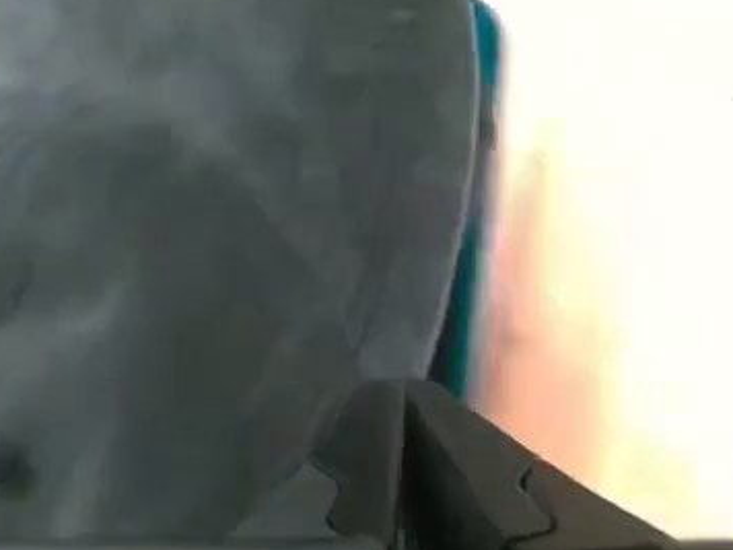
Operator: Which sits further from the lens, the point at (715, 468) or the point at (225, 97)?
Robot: The point at (715, 468) lies farther out.
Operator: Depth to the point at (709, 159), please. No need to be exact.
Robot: Roughly 24 centimetres.
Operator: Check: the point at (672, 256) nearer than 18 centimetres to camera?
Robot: nope
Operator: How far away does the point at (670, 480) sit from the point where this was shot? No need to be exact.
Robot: 22 centimetres from the camera.
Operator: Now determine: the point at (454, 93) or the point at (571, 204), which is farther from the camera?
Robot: The point at (571, 204) is the more distant one.
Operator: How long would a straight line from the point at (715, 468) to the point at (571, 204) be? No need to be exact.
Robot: Roughly 10 centimetres in a straight line.
